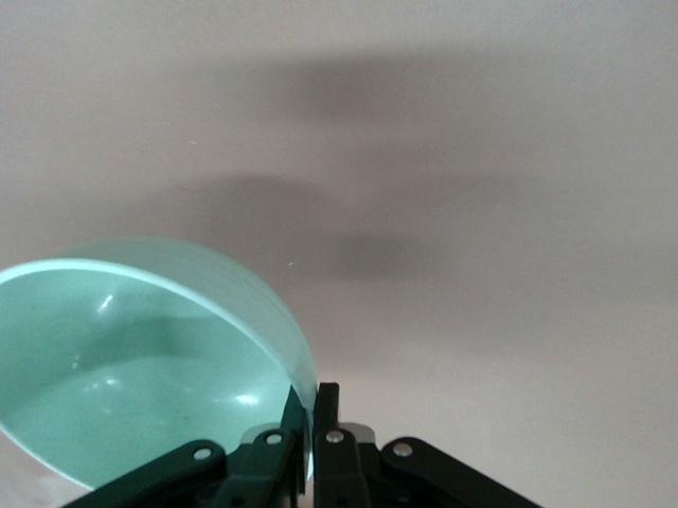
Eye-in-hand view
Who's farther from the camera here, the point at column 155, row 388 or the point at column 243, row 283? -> point at column 155, row 388
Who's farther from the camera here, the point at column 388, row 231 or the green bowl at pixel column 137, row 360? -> point at column 388, row 231
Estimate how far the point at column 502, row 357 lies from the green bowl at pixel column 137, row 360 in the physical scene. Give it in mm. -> 239
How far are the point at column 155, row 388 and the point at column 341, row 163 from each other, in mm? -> 161
